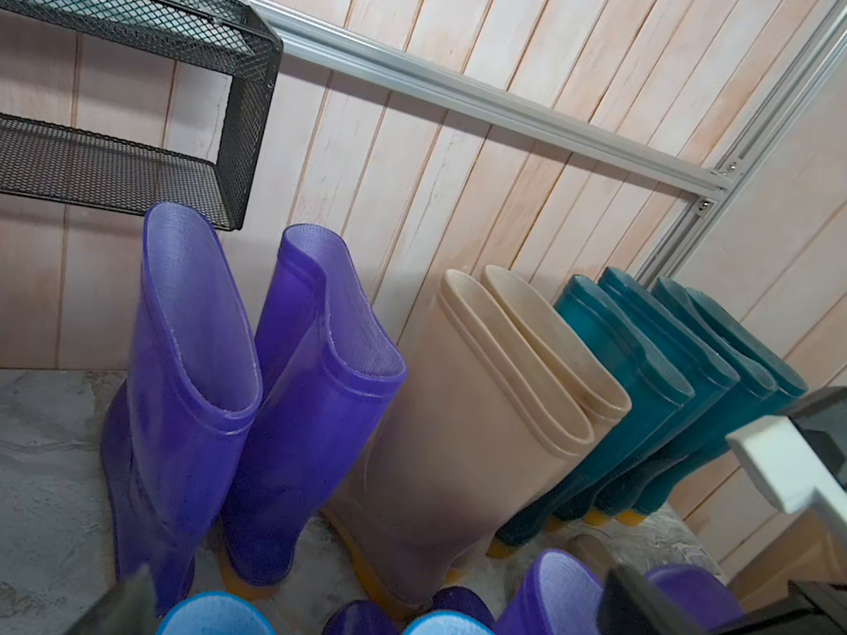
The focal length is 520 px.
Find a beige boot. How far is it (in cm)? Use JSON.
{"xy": [486, 431], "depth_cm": 35.9}
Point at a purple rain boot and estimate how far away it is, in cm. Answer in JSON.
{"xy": [326, 351], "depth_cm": 29.7}
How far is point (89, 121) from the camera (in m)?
0.447
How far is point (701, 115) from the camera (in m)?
0.710
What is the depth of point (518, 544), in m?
0.543
